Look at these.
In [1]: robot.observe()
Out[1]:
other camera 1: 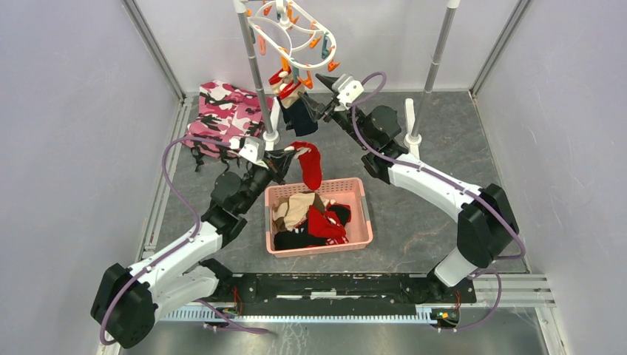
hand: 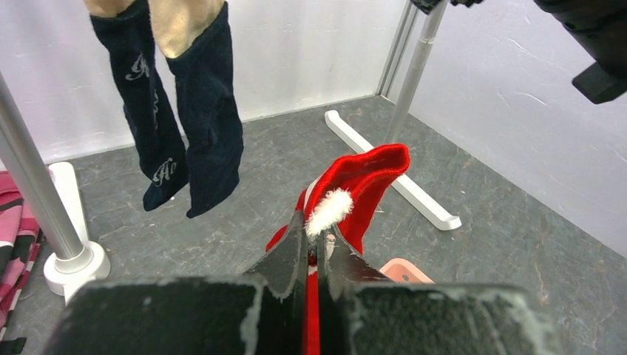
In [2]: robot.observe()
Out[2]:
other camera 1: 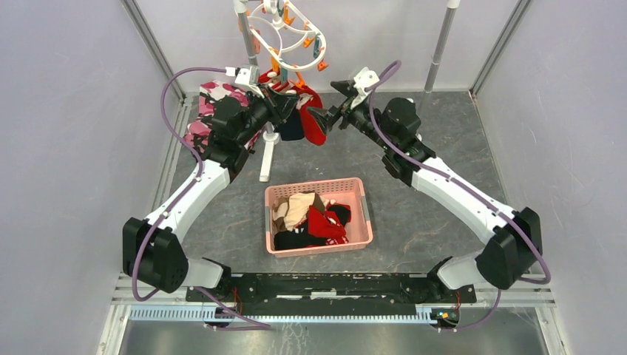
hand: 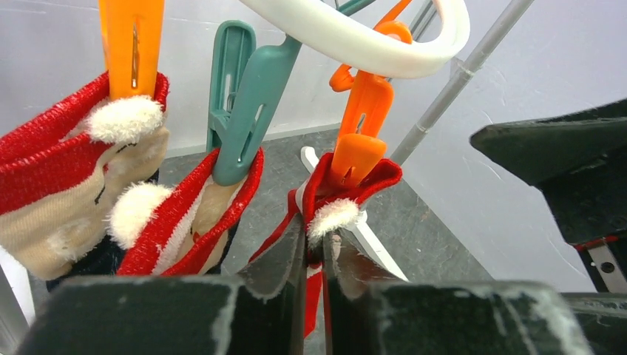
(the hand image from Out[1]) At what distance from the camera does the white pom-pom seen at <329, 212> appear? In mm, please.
Somewhere near 119 mm.
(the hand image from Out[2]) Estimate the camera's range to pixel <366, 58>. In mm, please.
Approximately 89 mm.
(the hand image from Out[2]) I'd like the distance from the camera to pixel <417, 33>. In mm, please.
I'd say 767 mm.
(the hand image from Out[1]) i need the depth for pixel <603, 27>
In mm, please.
That's 152 mm.
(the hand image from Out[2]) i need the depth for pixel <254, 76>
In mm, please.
About 103 mm.
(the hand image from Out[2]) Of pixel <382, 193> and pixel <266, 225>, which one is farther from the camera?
Probably pixel <382, 193>.
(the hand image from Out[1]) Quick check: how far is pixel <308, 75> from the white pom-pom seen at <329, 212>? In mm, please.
About 681 mm, straight-line.
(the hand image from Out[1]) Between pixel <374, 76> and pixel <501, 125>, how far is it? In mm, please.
~354 mm
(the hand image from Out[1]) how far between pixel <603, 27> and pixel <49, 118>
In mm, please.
Straight line: 639 mm.
